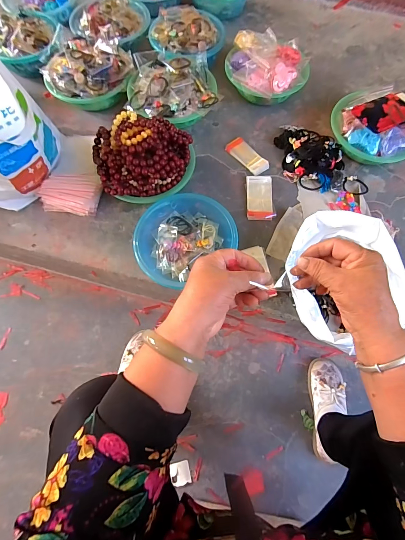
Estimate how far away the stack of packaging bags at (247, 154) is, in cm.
78.8
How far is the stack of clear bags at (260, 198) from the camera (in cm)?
74.3
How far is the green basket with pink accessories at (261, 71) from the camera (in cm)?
84.4
